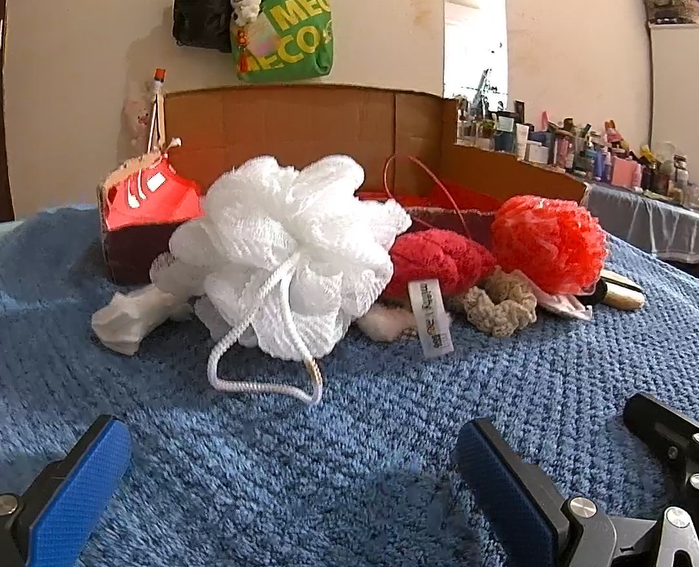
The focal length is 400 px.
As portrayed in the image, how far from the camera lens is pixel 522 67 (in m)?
1.394

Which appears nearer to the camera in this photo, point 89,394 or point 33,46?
point 89,394

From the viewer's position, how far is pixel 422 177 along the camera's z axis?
509 mm

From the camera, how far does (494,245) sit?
0.746 ft

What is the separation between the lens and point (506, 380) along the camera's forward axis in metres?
0.153

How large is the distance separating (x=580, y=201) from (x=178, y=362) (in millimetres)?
313

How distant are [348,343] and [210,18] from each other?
1.246 m

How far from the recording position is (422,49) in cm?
130.2

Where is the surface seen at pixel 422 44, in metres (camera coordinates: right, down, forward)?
(0.304, -0.898, 1.295)

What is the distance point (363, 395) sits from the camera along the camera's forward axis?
14.0cm

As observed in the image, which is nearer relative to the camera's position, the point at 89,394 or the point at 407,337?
the point at 89,394

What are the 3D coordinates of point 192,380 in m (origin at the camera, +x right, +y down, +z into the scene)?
(-0.060, 0.037, 0.141)

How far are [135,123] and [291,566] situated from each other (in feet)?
4.664

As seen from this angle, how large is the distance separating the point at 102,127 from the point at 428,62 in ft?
4.035

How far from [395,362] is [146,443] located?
0.336 ft

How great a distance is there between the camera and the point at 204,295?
0.148 metres

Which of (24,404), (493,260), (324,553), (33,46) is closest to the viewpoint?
(324,553)

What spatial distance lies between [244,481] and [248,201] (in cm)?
9.4

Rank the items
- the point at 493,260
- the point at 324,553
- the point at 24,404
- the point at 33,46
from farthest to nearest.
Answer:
the point at 33,46
the point at 493,260
the point at 24,404
the point at 324,553

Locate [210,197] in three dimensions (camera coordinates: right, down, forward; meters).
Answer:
(-0.052, -0.033, 0.142)

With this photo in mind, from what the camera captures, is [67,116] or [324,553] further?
[67,116]

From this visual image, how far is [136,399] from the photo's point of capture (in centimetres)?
12.4

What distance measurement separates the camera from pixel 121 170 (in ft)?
0.786
